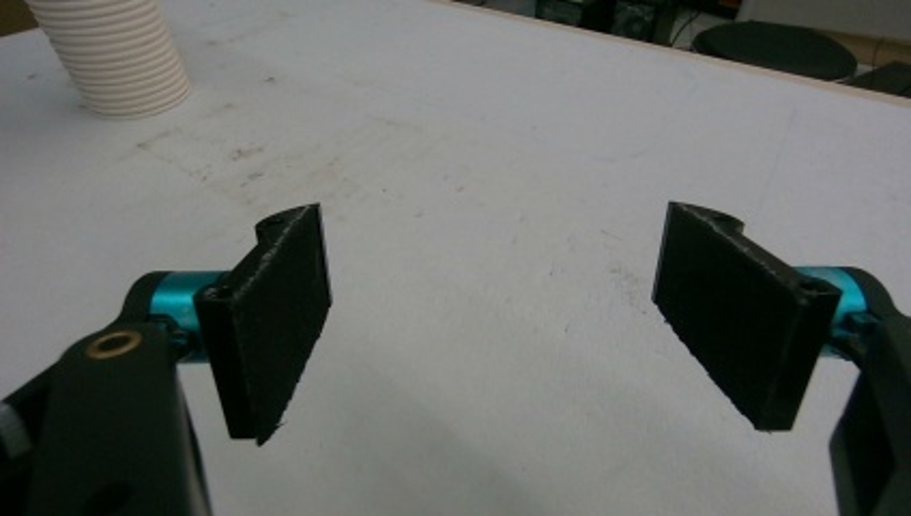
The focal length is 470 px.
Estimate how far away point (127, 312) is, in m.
0.080
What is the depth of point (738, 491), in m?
0.153
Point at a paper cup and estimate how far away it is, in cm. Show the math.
Pixel: (108, 37)
Edge pixels: (65, 68), (164, 26)
Apparent span = sqrt((164 - 65)^2 + (68 - 26)^2) = 108 px
Actual span ≈ 7.1 cm
Depth = focal length * actual span / apparent span = 470 * 7.1 / 108 = 30.9 cm
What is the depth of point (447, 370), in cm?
18.6
